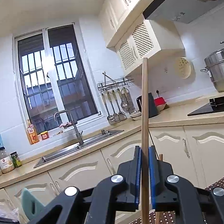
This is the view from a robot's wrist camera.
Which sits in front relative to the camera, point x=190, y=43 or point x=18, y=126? Point x=190, y=43.
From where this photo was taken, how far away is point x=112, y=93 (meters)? About 1.74 meters.
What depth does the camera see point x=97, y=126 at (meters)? About 1.66 meters.
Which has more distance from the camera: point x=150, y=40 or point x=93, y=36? Point x=93, y=36.
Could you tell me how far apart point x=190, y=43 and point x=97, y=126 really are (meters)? About 1.30 meters.
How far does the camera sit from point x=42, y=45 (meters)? About 1.64 meters.
